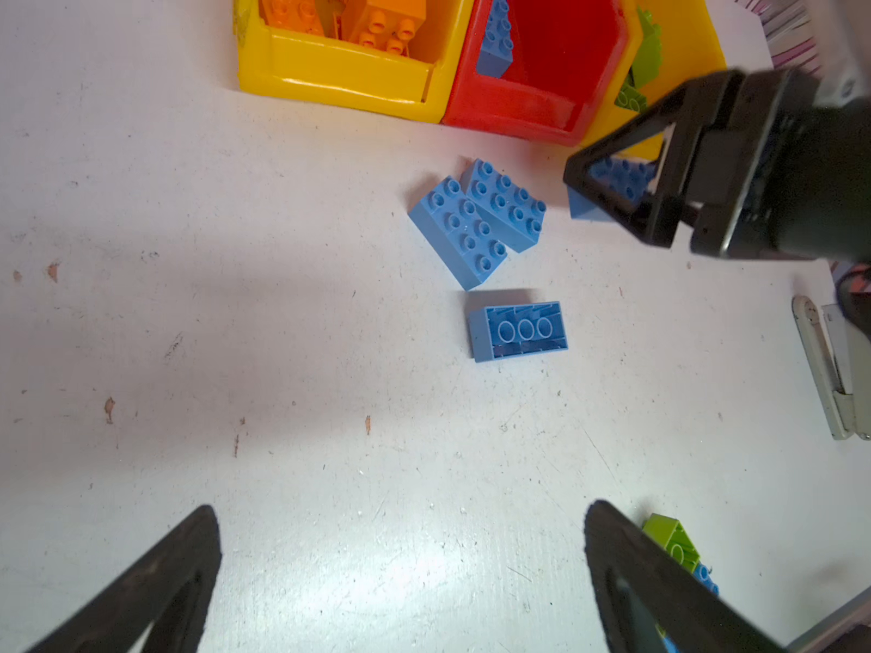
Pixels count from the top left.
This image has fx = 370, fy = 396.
<question>I want to know the distance between the gripper fingertips and the upturned blue brick at [519, 331]. Use cm.</question>
<answer>17.1</answer>
